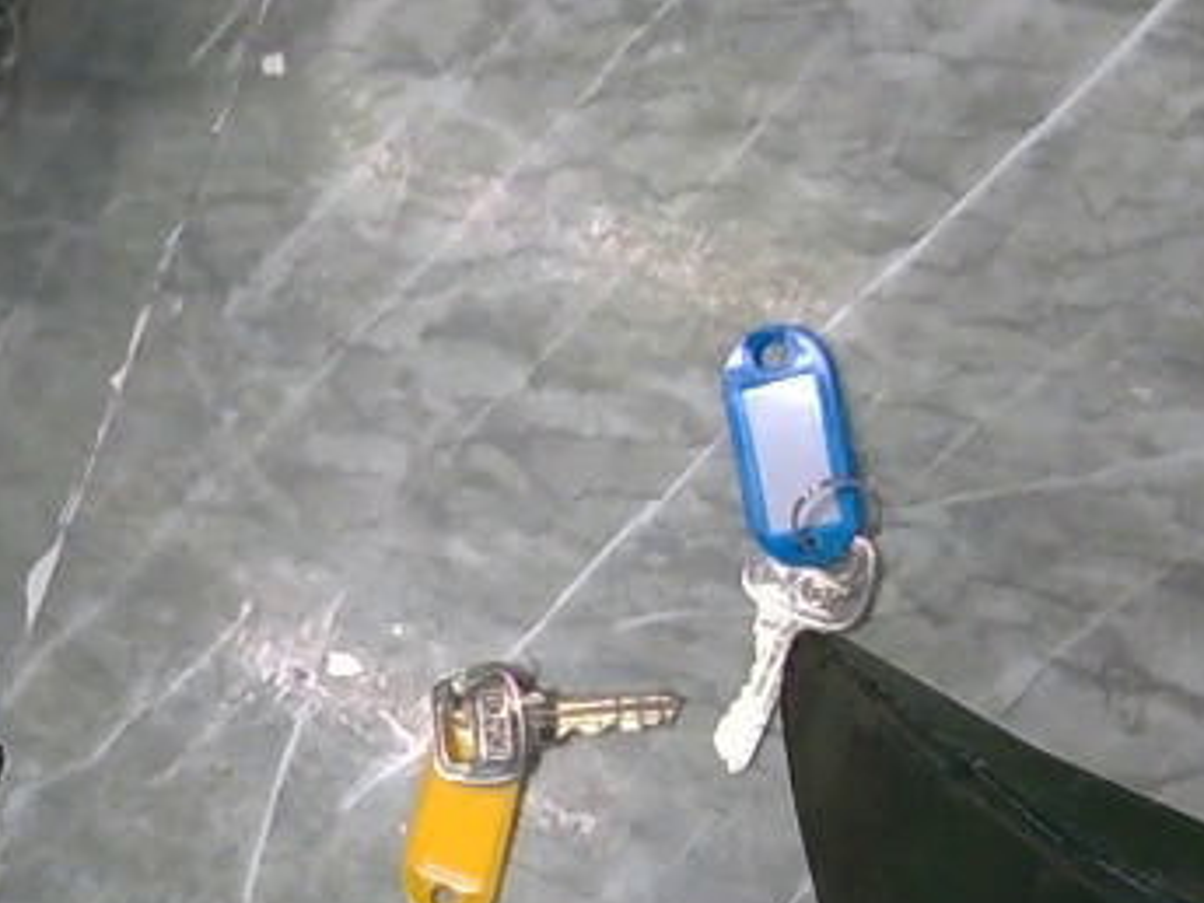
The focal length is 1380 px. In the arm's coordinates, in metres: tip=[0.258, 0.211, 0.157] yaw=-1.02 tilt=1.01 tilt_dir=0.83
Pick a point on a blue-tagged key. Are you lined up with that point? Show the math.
Blue-tagged key: at (806, 498)
Where the gripper would land, going straight down: (703, 632)
Gap right in the picture ≈ 0.023 m
Gap up in the picture ≈ 0.026 m
Picture right, in the arm's axes = (cos(yaw), sin(yaw)) = (cos(-1.02), sin(-1.02)) = (0.523, -0.852)
Picture up, in the arm's axes = (-sin(yaw), cos(yaw)) = (0.852, 0.523)
Move = gap right × picture right + gap up × picture up = 0.023 × (0.523, -0.852) + 0.026 × (0.852, 0.523) = (0.034, -0.006) m
Goal = tip + move = (0.258, 0.211) + (0.034, -0.006) = (0.292, 0.205) m
Distance to move = √(0.034² + (-0.006)²) = 0.035 m
Lined up (within 0.02 m)? 0.035 ≥ 0.02, so no
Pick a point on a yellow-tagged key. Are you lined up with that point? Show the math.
Yellow-tagged key: at (495, 719)
Where the gripper would land, going straight down: (703, 632)
Gap right in the picture ≈ -0.043 m
Gap up in the picture ≈ -0.018 m
Picture right, in the arm's axes = (cos(yaw), sin(yaw)) = (cos(-1.02), sin(-1.02)) = (0.523, -0.852)
Picture up, in the arm's axes = (-sin(yaw), cos(yaw)) = (0.852, 0.523)
Move = gap right × picture right + gap up × picture up = -0.043 × (0.523, -0.852) + (-0.018) × (0.852, 0.523) = (-0.038, 0.027) m
Goal = tip + move = (0.258, 0.211) + (-0.038, 0.027) = (0.220, 0.238) m
Distance to move = √((-0.038)² + 0.027²) = 0.047 m
Lined up (within 0.02 m)? 0.047 ≥ 0.02, so no
